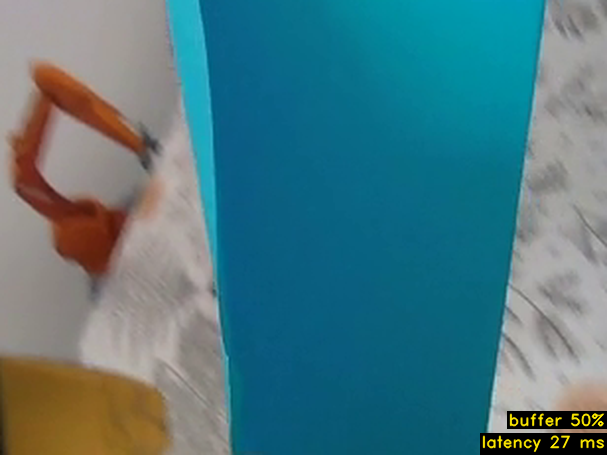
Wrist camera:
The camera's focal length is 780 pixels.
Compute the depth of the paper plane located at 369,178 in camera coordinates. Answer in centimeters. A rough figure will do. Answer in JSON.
{"value_cm": 11}
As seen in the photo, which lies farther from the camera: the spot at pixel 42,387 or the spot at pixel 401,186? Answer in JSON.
{"value": "spot at pixel 42,387"}
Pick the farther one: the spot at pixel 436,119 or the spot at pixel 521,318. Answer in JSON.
{"value": "spot at pixel 521,318"}
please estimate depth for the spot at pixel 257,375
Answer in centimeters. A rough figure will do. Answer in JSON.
{"value_cm": 12}
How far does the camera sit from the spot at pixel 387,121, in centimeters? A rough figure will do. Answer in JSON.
{"value_cm": 11}
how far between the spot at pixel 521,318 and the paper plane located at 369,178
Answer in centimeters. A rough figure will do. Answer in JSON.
{"value_cm": 23}
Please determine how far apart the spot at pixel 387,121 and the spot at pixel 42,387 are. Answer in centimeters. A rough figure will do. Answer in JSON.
{"value_cm": 16}
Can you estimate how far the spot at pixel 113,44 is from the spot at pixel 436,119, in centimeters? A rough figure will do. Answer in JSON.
{"value_cm": 62}
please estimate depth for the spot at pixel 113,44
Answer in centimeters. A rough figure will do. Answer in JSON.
{"value_cm": 68}
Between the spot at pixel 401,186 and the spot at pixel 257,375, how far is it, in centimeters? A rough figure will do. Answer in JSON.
{"value_cm": 3}
